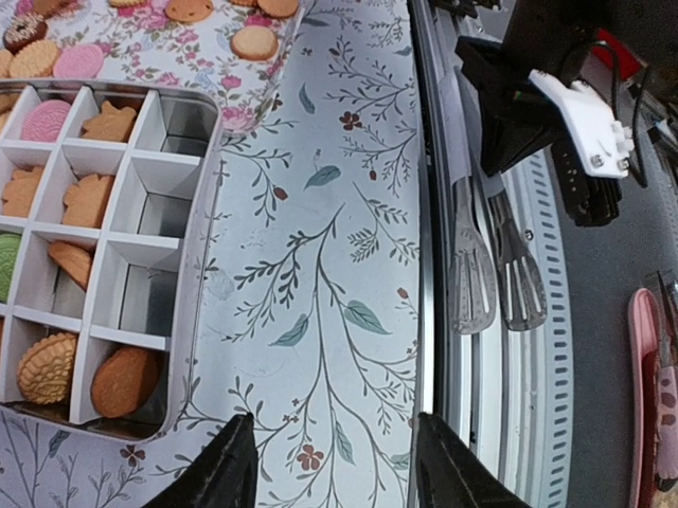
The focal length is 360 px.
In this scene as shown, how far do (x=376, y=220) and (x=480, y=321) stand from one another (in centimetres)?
10.1

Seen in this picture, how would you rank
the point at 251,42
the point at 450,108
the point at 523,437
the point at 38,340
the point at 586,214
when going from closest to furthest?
the point at 38,340, the point at 586,214, the point at 523,437, the point at 251,42, the point at 450,108

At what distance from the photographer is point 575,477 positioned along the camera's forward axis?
229 millimetres

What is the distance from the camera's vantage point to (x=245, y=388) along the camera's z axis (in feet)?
0.628

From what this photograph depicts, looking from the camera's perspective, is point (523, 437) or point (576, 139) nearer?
point (576, 139)

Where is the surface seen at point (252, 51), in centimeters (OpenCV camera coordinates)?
(-6.6, -15.8, 25.4)

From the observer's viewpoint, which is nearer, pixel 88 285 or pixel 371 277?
pixel 88 285

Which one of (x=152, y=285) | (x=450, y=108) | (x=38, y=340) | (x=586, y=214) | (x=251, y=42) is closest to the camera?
(x=38, y=340)

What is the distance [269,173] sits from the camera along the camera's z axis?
235mm

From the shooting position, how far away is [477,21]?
1.245ft

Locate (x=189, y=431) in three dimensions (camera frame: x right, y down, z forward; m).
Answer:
(-0.082, 0.102, 0.174)

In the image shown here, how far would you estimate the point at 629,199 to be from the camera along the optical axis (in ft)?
1.211

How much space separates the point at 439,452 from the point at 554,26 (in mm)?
211

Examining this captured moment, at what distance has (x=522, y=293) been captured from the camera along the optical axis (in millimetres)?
244

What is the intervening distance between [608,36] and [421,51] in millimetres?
475

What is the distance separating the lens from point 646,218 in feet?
1.227

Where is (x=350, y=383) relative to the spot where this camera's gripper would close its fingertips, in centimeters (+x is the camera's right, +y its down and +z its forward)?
(0.8, 3.0, 11.5)

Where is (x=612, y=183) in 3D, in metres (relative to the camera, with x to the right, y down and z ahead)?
(0.152, -0.036, 0.156)

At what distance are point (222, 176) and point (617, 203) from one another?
239 millimetres

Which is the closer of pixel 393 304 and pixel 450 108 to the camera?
pixel 393 304

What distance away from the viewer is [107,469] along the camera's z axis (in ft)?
0.499

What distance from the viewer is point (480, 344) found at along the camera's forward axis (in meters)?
0.241

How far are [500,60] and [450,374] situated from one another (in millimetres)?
210

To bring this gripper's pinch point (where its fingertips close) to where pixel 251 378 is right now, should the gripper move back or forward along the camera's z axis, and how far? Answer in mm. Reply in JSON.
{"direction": "forward", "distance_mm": 100}

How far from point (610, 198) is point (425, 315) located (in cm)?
14.0

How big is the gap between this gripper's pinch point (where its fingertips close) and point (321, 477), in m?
0.125

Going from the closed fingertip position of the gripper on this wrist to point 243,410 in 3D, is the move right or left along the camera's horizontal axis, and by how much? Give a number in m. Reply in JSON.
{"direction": "left", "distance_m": 0.053}
